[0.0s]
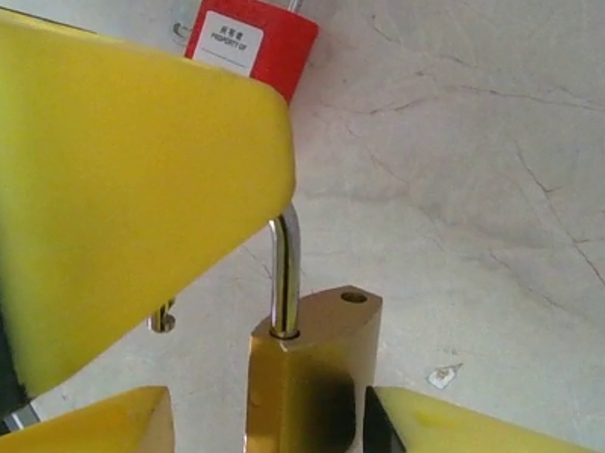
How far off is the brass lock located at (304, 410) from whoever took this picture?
About 8.9 cm
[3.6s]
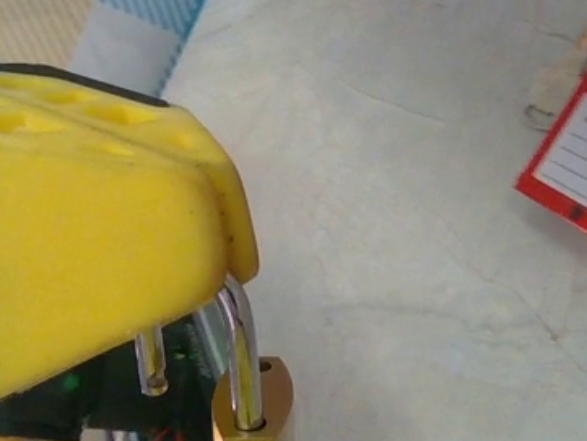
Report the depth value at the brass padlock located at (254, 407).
About 8.4 cm
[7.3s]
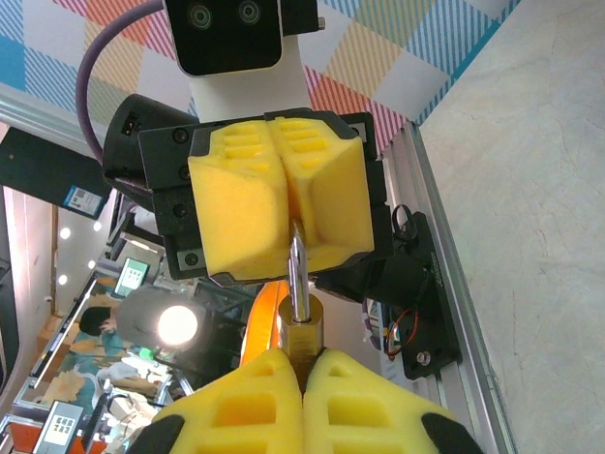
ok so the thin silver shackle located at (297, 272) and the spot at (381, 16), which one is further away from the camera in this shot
The spot at (381, 16)
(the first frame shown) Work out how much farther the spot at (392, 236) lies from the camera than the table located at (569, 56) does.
About 2.9 cm
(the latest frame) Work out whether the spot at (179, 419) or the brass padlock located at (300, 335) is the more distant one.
The brass padlock located at (300, 335)
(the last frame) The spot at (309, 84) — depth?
About 59.9 cm
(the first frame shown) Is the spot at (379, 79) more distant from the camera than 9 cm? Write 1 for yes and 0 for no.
1
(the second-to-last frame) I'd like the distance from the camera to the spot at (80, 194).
About 7.0 cm
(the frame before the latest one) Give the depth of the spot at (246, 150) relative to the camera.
About 42.8 cm
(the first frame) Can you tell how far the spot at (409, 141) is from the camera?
About 18.1 cm
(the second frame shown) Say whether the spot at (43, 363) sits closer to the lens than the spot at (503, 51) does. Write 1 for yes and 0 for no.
1
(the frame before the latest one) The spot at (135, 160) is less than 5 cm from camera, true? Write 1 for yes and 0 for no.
0
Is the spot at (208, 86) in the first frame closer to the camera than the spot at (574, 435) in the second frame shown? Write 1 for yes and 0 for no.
1
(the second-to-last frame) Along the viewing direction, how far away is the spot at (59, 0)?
About 54.8 cm
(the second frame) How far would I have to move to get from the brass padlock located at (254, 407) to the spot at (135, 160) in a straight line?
About 3.6 cm
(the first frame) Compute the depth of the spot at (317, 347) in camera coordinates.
About 8.8 cm
